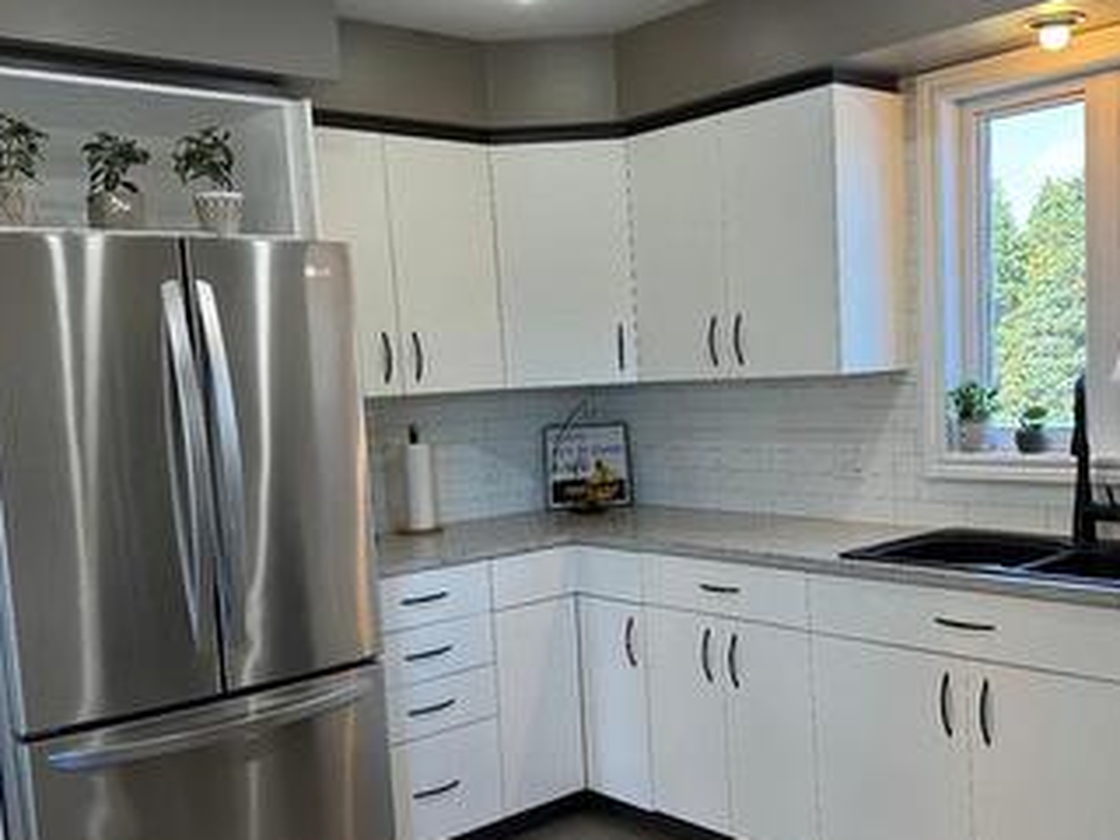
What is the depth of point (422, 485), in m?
3.93
